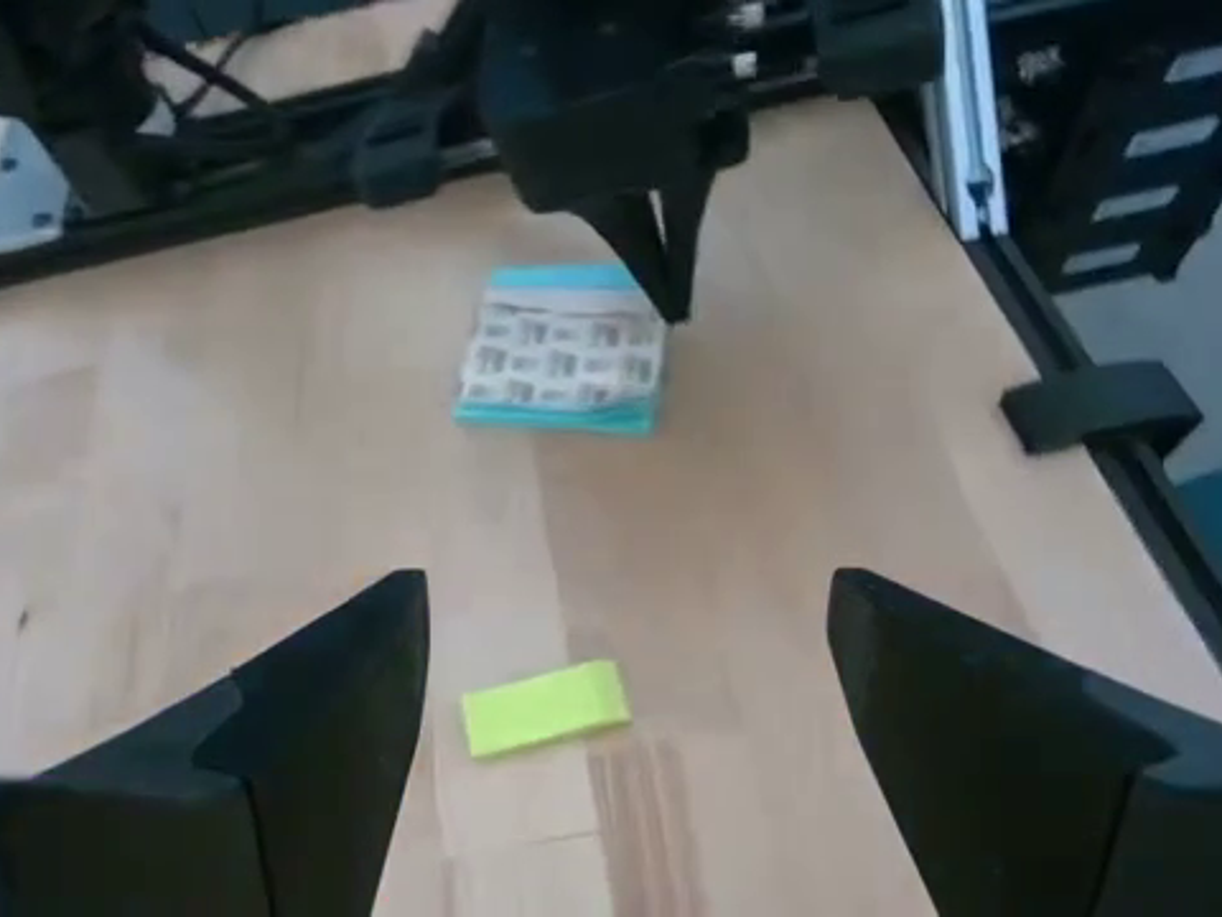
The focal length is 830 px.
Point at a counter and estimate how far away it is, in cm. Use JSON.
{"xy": [72, 485], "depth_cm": 33.6}
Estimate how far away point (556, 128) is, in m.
0.192
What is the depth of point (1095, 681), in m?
0.073
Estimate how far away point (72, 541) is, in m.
0.321
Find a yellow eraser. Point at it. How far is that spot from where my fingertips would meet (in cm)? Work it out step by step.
Where the fingertips would meet: pixel (635, 610), depth ~ 11.0 cm
Yellow eraser: pixel (546, 709), depth ~ 25.3 cm
Ahead = object depth - fingertip depth = 25.3 - 11.0 = 14.3 cm
Right of the fingertips ~ -1.4 cm
Down from the fingertips ~ 5.6 cm
Distance = sqrt(ahead**2 + right**2 + down**2) = sqrt(14.3**2 + (-1.4)**2 + 5.6**2) = 15.4 cm
